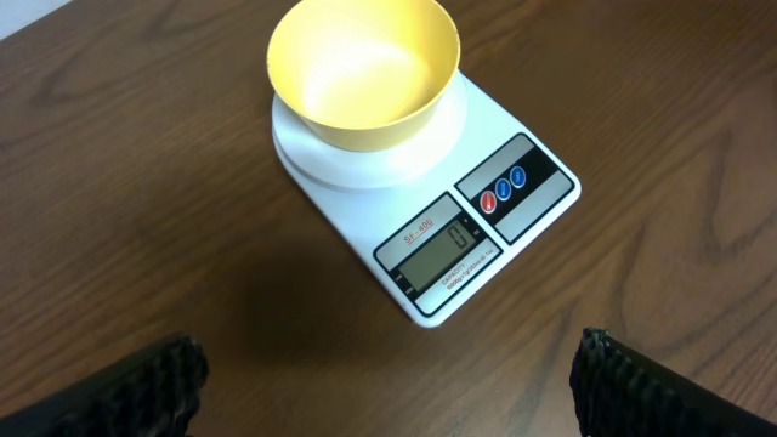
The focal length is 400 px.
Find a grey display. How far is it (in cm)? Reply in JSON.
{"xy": [452, 242], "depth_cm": 25.9}
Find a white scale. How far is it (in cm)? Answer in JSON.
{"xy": [438, 204], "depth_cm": 26.7}
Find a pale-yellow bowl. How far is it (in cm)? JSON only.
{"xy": [362, 54], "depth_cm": 29.0}
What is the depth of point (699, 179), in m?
0.29
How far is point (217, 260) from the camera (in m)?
0.28
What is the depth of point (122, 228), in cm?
29.4
